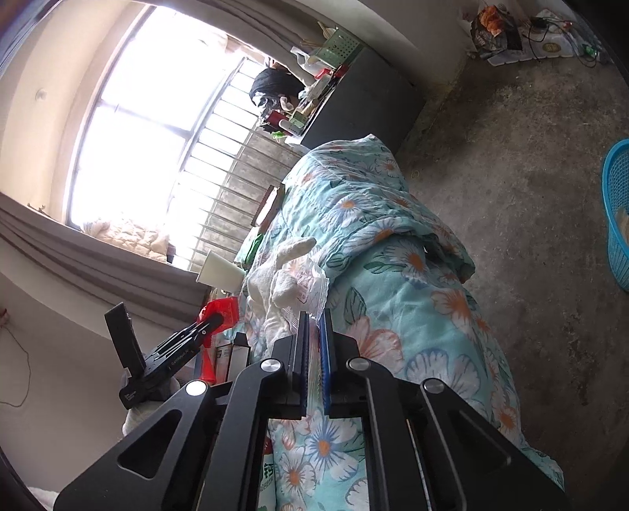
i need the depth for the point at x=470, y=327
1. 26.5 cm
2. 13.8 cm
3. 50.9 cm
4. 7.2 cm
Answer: 2. 13.8 cm
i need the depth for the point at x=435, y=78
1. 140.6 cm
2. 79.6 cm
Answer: 2. 79.6 cm
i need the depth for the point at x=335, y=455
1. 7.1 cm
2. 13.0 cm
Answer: 2. 13.0 cm
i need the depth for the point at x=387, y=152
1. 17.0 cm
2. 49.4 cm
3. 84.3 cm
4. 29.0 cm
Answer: 2. 49.4 cm
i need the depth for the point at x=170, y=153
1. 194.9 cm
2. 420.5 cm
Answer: 1. 194.9 cm
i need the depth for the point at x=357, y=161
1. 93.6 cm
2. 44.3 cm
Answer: 2. 44.3 cm
